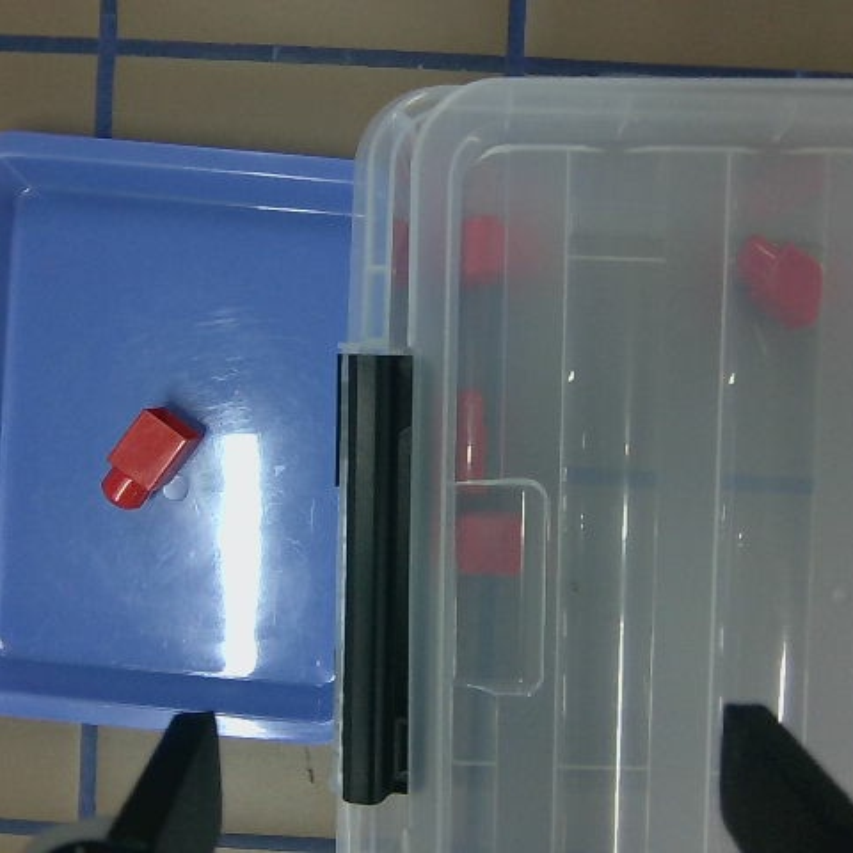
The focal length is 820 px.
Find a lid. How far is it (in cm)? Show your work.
Location: (130, 276)
Edge pixels: (126, 723), (155, 145)
Span in pixels = √((155 − 126)² + (723 − 145)²) = 579 px
True span ≈ 32.7 cm
Depth = focal length × true span ÷ span in pixels = 820 × 32.7 ÷ 579 = 46.3 cm
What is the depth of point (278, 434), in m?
0.483
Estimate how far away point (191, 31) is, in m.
0.472
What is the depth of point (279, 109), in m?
0.474
